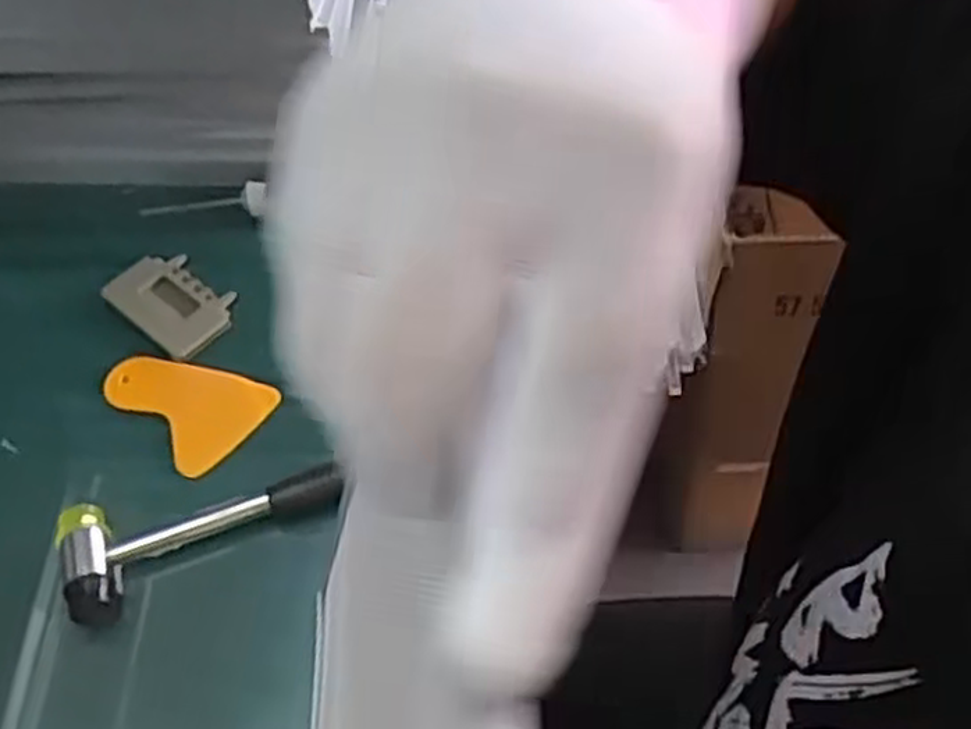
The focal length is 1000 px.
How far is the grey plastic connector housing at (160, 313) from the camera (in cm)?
64.1
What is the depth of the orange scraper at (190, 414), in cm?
59.0
